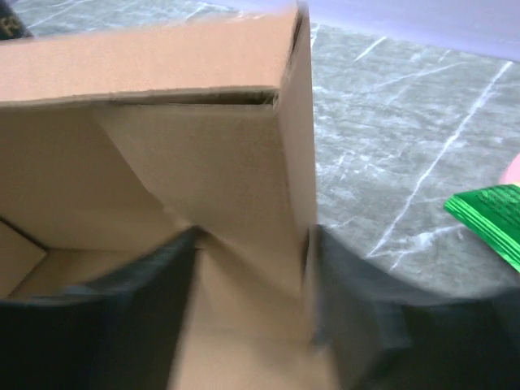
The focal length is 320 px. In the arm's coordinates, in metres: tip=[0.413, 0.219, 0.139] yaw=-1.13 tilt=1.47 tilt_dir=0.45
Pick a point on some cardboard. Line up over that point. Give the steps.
Cardboard: at (147, 133)
Where the gripper would land: (254, 232)
Gap right in the picture ≈ -0.028 m
Gap up in the picture ≈ 0.007 m
Picture right, in the arm's axes = (cos(yaw), sin(yaw)) = (cos(-1.13), sin(-1.13)) = (0.427, -0.904)
Picture up, in the arm's axes = (-sin(yaw), cos(yaw)) = (0.904, 0.427)
Move = gap right * picture right + gap up * picture up = -0.028 * (0.427, -0.904) + 0.007 * (0.904, 0.427) = (-0.006, 0.028) m
New position = tip + move = (0.413, 0.219) + (-0.006, 0.028) = (0.407, 0.247) m
Distance to move = sqrt((-0.006)^2 + 0.028^2) = 0.029 m
Already lined up (within 0.02 m)? 0.029 >= 0.02, so no
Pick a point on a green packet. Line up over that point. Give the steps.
Green packet: at (488, 210)
Where the gripper would land: (254, 232)
Gap right in the picture ≈ 0.155 m
Gap up in the picture ≈ 0.046 m
Picture right, in the arm's axes = (cos(yaw), sin(yaw)) = (cos(-1.13), sin(-1.13)) = (0.427, -0.904)
Picture up, in the arm's axes = (-sin(yaw), cos(yaw)) = (0.904, 0.427)
Move = gap right * picture right + gap up * picture up = 0.155 * (0.427, -0.904) + 0.046 * (0.904, 0.427) = (0.108, -0.120) m
New position = tip + move = (0.413, 0.219) + (0.108, -0.120) = (0.521, 0.099) m
Distance to move = sqrt(0.108^2 + (-0.120)^2) = 0.161 m
Already lined up (within 0.02 m)? 0.161 >= 0.02, so no
